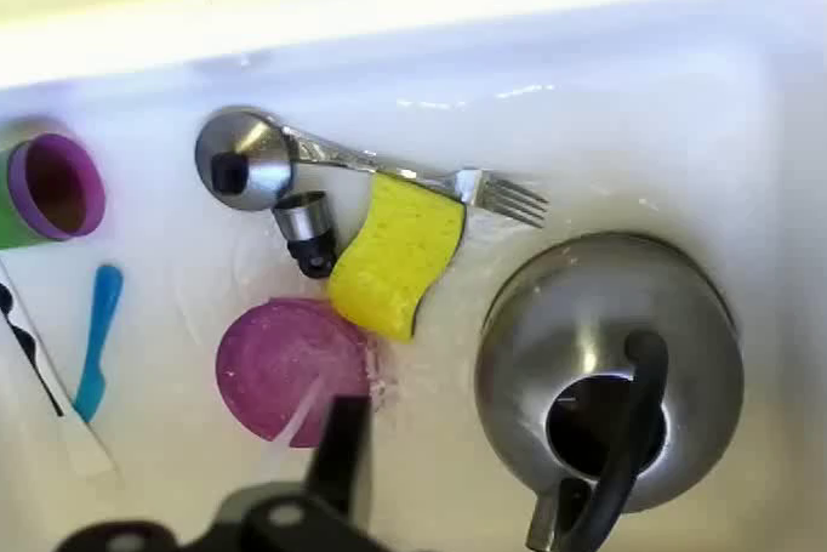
**Which of these two is further from the camera: the blue utensil at 98,341, the grey kettle at 611,370? Answer in a sentence.**
Between the blue utensil at 98,341 and the grey kettle at 611,370, the more distant from the lens is the blue utensil.

**how long the yellow sponge at 397,255 in real life
I need it in metres. Answer in a sentence.**
The span of the yellow sponge at 397,255 along its longest direction is 0.12 m.

**What gripper opening do I need for the yellow sponge at 397,255? I need it in metres. Tell me briefly.**
The yellow sponge at 397,255 measures 0.07 m across.

**For this image, determine the depth of the fork at 496,193. I need it in metres. Answer in a sentence.**
Looking through the camera, the fork at 496,193 is about 0.64 m away.

